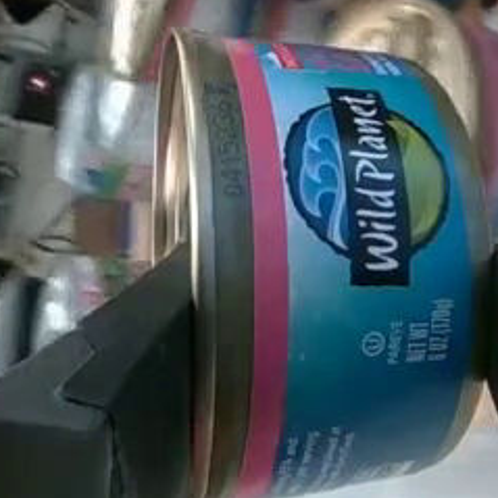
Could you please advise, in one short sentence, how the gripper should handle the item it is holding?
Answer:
Keep a firm, steady grip on its sides so the smooth, rounded surface doesn't slip, without squeezing hard enough to dent it.
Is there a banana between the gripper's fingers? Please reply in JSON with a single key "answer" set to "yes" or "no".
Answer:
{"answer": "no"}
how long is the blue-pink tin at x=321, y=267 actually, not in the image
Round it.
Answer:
0.07 m
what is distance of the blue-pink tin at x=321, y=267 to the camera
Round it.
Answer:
0.09 m
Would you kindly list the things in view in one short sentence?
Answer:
A blue Wild Planet can with a pink band, dark gripper fingers, and a blurry, cluttered background with shiny metallic items are in view.
